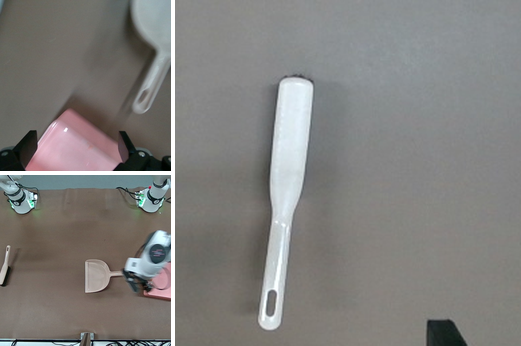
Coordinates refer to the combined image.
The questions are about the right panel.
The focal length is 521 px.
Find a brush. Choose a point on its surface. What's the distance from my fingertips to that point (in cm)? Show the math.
Where the fingertips would meet: at (274, 330), depth ≈ 16.4 cm
Brush: at (285, 174), depth ≈ 57.8 cm
Ahead = object depth − fingertip depth = 57.8 − 16.4 = 41.4 cm
Right of the fingertips ≈ -1.5 cm
Down from the fingertips ≈ -2.3 cm
Straight-line distance = √(ahead² + right² + down²) = √(41.4² + (-1.5)² + (-2.3)²) = 41.5 cm
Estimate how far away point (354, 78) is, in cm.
61.3
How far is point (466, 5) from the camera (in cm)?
60.3
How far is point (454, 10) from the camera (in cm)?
60.3
